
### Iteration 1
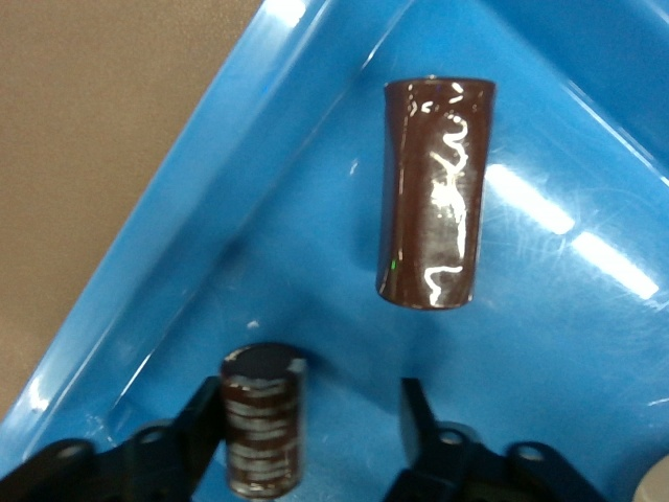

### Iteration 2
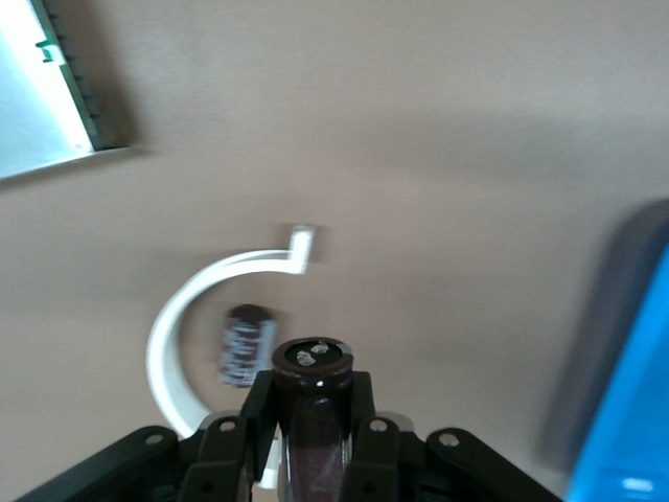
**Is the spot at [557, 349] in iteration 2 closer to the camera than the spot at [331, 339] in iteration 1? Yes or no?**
no

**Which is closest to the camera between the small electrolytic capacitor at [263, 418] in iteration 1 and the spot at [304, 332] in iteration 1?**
small electrolytic capacitor at [263, 418] in iteration 1

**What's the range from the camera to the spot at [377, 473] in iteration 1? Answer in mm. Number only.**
167

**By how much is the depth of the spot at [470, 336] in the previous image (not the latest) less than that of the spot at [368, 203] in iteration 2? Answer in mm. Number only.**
104

